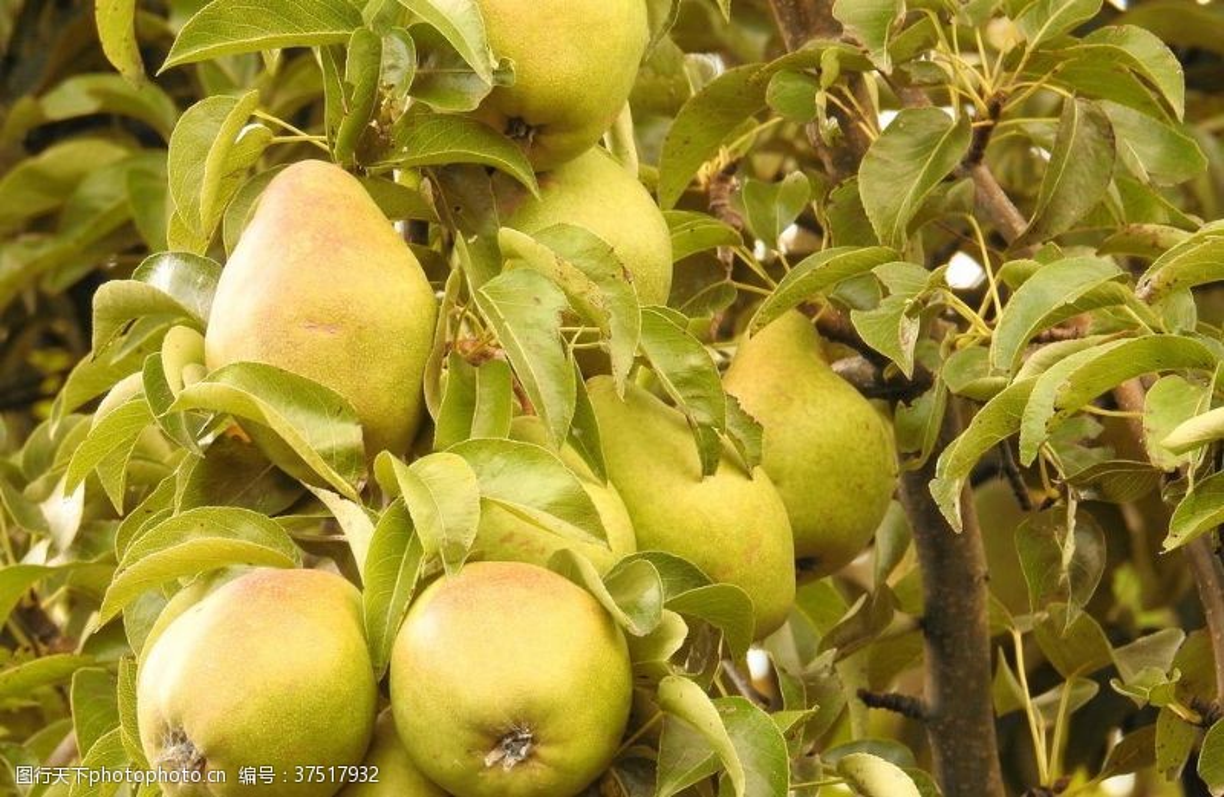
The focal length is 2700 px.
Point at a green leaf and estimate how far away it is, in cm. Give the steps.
Position in the image: (196, 551)
Edge pixels: (106, 591), (280, 526)
Size in the image = sqrt((280 - 106)^2 + (591 - 526)^2) = 186 px
Actual size: about 5.8 cm
Depth = focal length * actual size / size in the image = 2700 * 5.8 / 186 = 84.2 cm
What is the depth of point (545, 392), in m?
0.845
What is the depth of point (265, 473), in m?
0.904
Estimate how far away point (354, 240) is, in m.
0.863
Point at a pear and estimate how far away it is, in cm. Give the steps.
Position in the image: (328, 299)
Edge pixels: (266, 188), (410, 439)
Size in the image = sqrt((410 - 266)^2 + (439 - 188)^2) = 289 px
Actual size: about 9.2 cm
Depth = focal length * actual size / size in the image = 2700 * 9.2 / 289 = 86.0 cm
